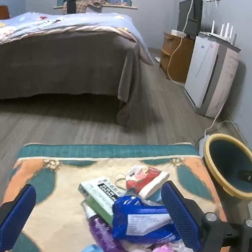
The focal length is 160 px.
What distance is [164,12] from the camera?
2.505 metres

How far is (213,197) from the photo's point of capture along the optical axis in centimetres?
33.3

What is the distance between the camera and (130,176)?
335mm

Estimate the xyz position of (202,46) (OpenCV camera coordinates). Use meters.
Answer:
(0.609, -0.610, 1.027)

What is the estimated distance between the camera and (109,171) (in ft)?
1.209

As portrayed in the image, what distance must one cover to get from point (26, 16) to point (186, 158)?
8.124 feet

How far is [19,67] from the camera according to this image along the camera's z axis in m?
0.751

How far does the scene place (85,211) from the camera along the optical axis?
270 millimetres

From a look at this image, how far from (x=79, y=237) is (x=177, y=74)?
1.707 m

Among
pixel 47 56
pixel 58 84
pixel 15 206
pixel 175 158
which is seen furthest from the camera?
pixel 58 84

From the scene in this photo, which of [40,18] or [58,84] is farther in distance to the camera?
[40,18]

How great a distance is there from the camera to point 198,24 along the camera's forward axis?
3.955 ft

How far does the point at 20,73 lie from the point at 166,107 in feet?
3.314

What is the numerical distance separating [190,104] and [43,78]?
111.3 centimetres

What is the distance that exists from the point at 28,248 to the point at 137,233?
203 mm

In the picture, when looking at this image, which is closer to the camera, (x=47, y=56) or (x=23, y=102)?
(x=47, y=56)

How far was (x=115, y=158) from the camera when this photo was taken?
39.4cm

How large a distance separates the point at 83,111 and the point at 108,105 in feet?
0.595

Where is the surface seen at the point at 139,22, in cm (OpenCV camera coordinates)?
(34.3, -201.8, 267.5)

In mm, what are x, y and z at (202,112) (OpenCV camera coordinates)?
(606, -112, 1156)

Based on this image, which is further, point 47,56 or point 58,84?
point 58,84

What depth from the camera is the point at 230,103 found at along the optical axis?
3.540 feet

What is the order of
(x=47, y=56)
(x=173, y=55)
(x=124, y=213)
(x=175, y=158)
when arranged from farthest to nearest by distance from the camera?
(x=173, y=55) → (x=47, y=56) → (x=175, y=158) → (x=124, y=213)
